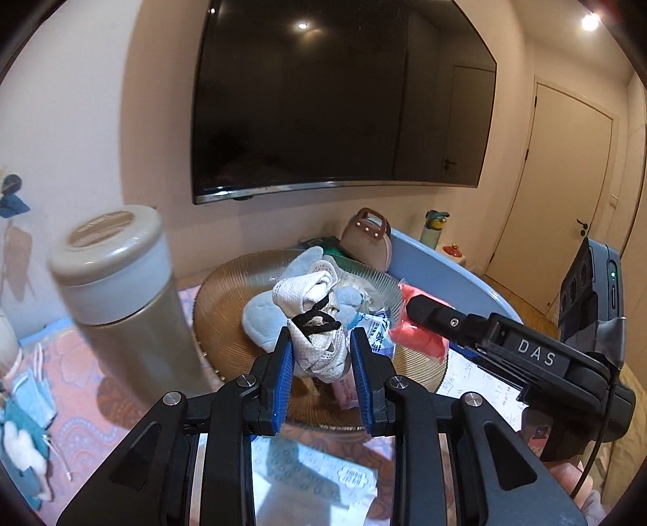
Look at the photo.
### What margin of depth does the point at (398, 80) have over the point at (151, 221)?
22.3 centimeters.

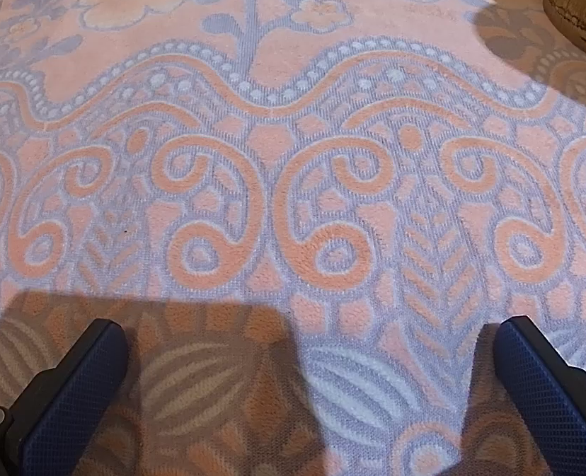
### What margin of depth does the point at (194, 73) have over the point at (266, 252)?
4.5 centimeters.

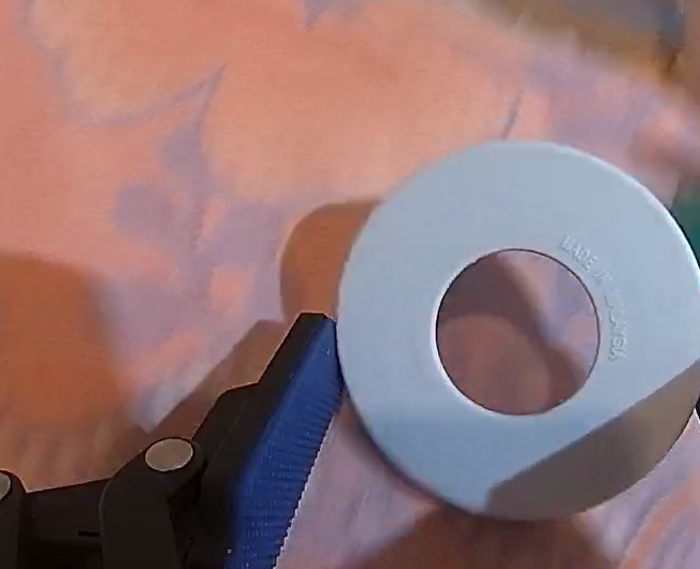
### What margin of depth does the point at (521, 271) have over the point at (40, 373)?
3.6 centimeters.

